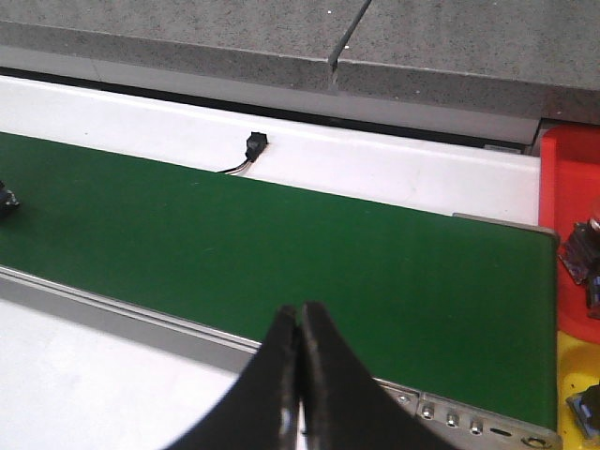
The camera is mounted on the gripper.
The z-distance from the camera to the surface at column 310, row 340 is 0.09 metres.
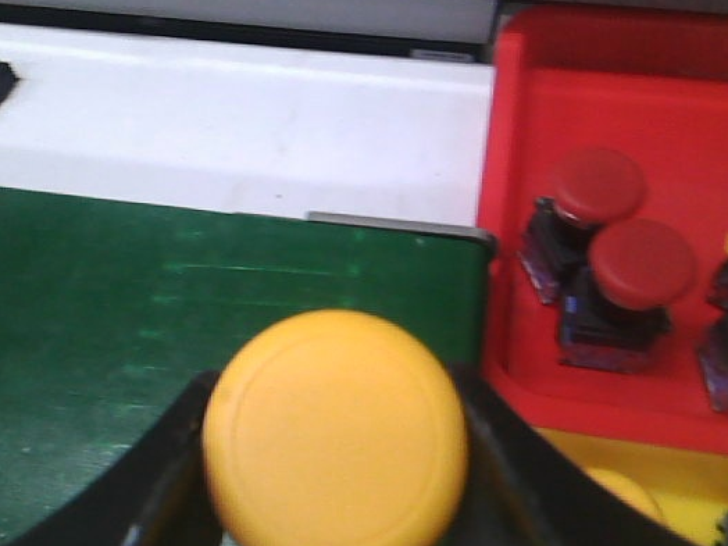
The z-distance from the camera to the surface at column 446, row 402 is 0.09 metres.
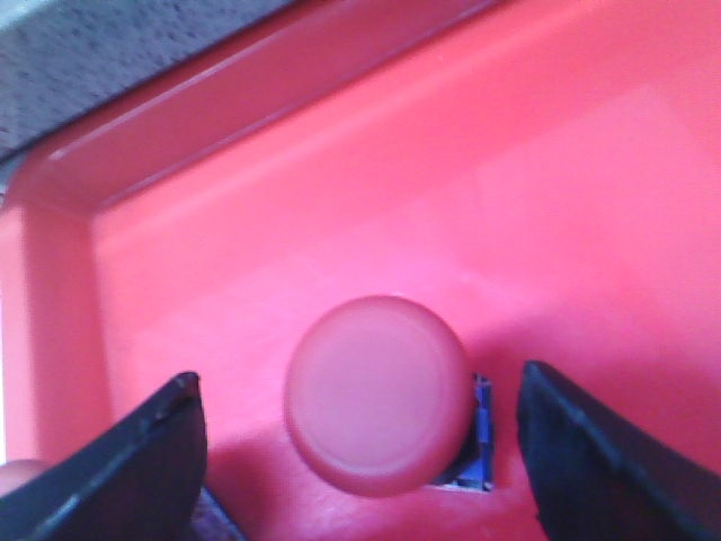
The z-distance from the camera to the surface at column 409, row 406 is 0.10 metres.
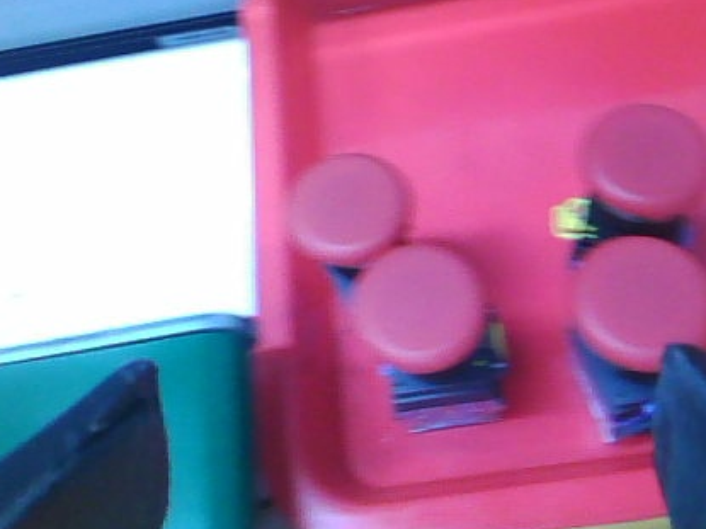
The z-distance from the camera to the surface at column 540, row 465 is 0.28 metres.
